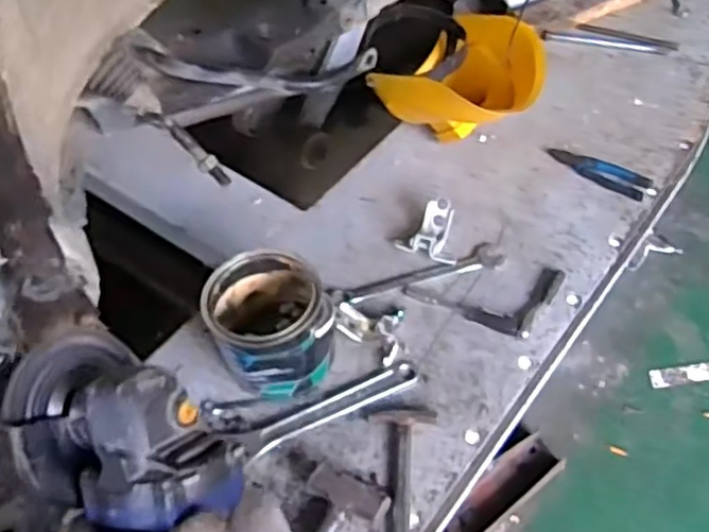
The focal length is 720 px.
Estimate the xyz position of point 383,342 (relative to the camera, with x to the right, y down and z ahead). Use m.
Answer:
(0.050, 0.119, 1.119)

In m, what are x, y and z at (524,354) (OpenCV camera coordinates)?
(0.268, 0.138, 1.094)

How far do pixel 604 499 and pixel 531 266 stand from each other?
2.025 ft

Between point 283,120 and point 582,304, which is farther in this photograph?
point 283,120

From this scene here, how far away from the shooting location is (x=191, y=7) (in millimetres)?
1607

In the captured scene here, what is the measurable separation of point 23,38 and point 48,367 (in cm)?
41.3

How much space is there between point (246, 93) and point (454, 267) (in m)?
1.007

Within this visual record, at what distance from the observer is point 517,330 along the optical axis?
1.110m

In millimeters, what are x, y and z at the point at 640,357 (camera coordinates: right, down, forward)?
(693, 220, 1648)

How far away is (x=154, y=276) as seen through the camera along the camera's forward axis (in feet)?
6.429

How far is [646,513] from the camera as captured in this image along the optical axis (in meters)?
1.443

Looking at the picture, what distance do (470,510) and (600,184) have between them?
0.726m

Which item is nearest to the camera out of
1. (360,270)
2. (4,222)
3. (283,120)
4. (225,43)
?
(4,222)

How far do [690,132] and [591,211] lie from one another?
0.387 metres

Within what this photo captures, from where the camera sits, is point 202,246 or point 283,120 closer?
point 202,246

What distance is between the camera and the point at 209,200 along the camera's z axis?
1.354m

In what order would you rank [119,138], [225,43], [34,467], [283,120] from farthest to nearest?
1. [283,120]
2. [119,138]
3. [225,43]
4. [34,467]

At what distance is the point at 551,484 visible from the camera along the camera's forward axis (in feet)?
4.850

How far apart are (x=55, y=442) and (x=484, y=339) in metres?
0.765

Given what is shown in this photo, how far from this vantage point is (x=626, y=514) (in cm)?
143.9

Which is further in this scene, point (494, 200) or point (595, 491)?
point (595, 491)

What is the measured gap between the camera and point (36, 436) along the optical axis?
430 mm

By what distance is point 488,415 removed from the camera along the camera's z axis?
1.042m
